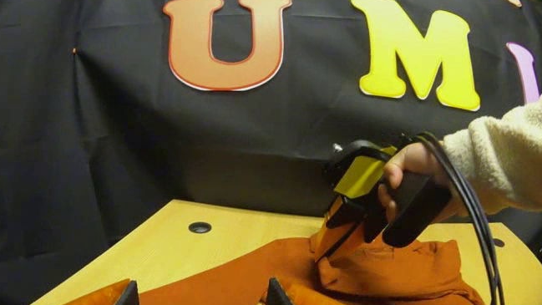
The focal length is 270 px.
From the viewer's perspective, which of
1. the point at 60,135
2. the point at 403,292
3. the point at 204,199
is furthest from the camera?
the point at 204,199

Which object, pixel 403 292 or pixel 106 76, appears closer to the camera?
pixel 403 292

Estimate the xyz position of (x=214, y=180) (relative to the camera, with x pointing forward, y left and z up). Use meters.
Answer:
(0.692, 0.150, -0.085)

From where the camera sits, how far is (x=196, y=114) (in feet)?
1.984

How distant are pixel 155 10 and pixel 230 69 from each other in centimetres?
28.5

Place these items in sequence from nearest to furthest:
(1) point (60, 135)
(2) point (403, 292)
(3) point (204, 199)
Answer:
(2) point (403, 292)
(1) point (60, 135)
(3) point (204, 199)

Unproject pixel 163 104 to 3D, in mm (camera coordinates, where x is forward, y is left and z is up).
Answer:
(599, 254, 136)

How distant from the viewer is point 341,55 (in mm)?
565

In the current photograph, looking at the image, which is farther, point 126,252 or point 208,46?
point 208,46

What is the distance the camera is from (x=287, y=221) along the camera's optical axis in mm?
669

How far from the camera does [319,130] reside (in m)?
0.601

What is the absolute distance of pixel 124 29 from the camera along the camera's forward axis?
21.63 inches

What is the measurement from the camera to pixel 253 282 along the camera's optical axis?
1.271ft

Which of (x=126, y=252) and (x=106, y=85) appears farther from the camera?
(x=106, y=85)

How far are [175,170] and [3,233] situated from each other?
56.0 centimetres

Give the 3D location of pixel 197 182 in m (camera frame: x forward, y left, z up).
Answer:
(0.703, 0.199, -0.093)

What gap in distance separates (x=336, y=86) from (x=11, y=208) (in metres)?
0.898

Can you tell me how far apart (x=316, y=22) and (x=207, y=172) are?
511mm

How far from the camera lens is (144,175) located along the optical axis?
702mm

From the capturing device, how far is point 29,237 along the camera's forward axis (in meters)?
0.476

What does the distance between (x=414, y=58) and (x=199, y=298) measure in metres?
0.705

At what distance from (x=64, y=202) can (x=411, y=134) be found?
91.8 cm

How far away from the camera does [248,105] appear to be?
600 millimetres
